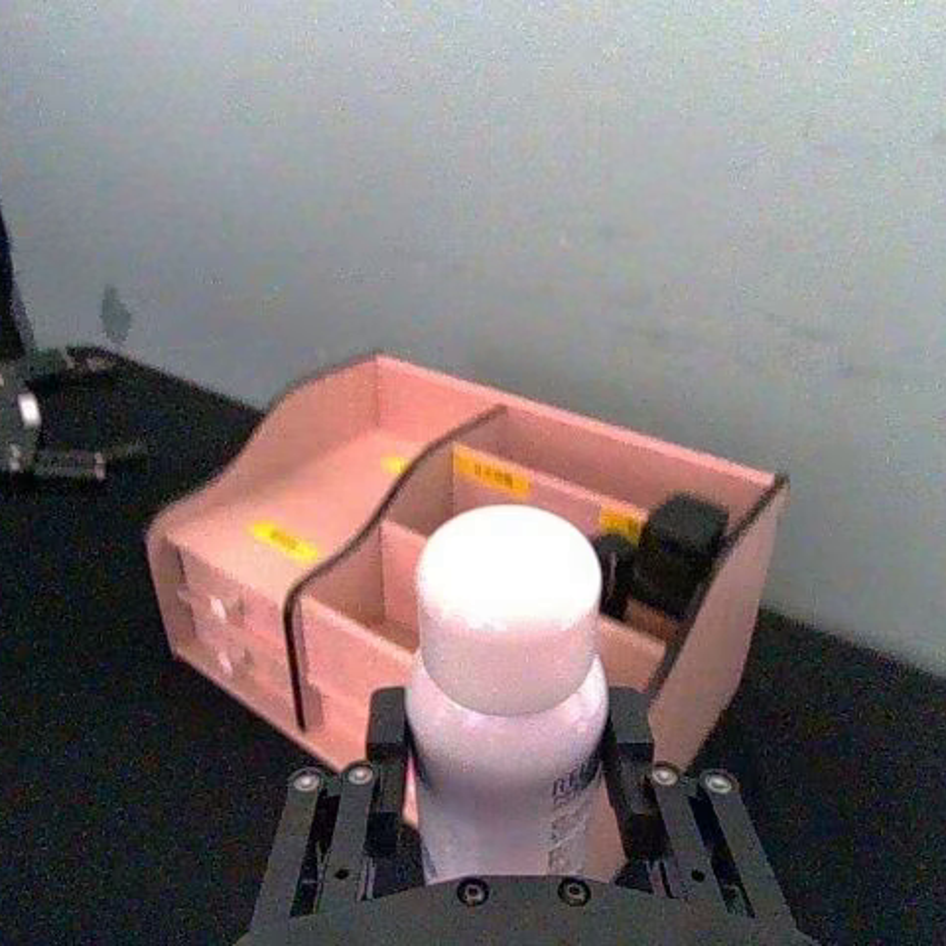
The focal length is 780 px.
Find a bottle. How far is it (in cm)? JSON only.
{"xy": [507, 684], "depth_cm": 13.3}
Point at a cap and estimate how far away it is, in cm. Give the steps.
Pixel: (507, 572)
Edges: (509, 505), (509, 714)
Span in pixels = 714 - 505 = 209 px
Real span ≈ 3.7 cm
Distance from the camera = focal length × real span / span in pixels = 780 × 3.7 / 209 = 13.8 cm
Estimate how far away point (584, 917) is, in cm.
9.9
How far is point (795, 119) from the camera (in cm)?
39.8
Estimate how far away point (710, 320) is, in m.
0.468
